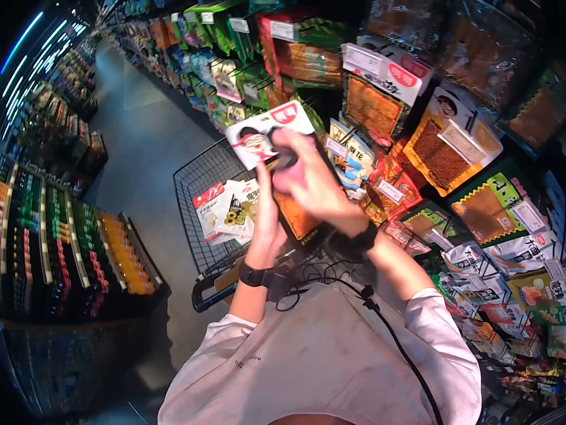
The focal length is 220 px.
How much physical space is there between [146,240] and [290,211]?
2.040 meters

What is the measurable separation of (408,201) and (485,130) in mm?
363

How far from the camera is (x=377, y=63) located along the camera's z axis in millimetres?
256

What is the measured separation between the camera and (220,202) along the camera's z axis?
0.954m

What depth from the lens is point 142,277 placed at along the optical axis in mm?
1435

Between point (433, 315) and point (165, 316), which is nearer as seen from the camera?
point (433, 315)

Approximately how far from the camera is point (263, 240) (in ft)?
1.134

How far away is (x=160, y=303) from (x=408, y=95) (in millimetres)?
2061

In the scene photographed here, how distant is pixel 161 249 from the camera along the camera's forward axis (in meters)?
1.801

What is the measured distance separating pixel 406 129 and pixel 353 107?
0.553 ft

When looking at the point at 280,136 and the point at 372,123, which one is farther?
the point at 372,123

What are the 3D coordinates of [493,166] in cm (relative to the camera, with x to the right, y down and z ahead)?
(41.1, -9.7, 27.0)

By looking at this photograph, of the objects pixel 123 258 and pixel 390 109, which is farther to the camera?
pixel 123 258

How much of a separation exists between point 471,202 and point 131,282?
1910mm

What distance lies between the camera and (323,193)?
347 mm

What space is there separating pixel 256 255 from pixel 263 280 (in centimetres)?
4.9

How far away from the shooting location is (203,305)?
59.4cm

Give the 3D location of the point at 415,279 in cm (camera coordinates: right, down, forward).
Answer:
(24.2, 12.4, 33.3)

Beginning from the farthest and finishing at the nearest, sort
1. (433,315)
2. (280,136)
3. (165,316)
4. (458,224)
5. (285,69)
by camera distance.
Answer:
(165,316)
(285,69)
(458,224)
(280,136)
(433,315)

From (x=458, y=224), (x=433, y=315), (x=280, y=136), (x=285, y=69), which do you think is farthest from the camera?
(x=285, y=69)

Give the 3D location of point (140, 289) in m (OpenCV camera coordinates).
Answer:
(-1.109, 0.575, 1.336)

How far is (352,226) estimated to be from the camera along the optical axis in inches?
13.53

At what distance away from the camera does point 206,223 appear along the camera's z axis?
37.58 inches
